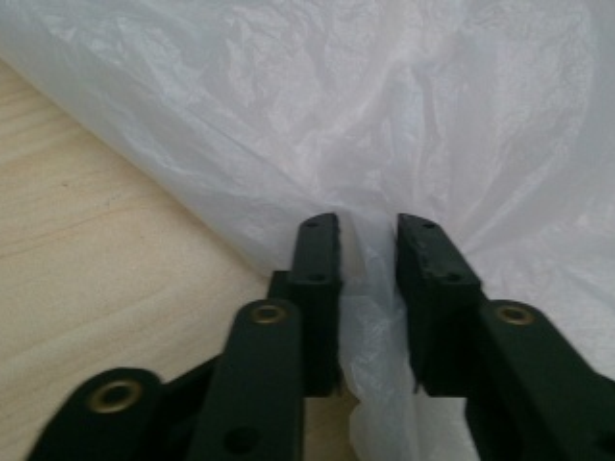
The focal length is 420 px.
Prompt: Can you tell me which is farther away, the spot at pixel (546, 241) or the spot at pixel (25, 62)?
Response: The spot at pixel (25, 62)

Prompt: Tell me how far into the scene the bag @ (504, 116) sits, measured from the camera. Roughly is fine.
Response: 12 centimetres

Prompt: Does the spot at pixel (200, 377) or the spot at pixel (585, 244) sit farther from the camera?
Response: The spot at pixel (585, 244)

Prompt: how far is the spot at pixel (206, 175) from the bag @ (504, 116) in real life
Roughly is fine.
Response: 9 centimetres

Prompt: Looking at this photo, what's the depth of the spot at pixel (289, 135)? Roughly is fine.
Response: 11 centimetres

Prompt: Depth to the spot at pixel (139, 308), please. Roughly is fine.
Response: 11 centimetres

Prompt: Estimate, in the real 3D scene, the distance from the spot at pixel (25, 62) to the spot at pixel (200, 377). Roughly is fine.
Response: 11 centimetres

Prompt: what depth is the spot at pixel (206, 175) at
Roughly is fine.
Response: 10 centimetres

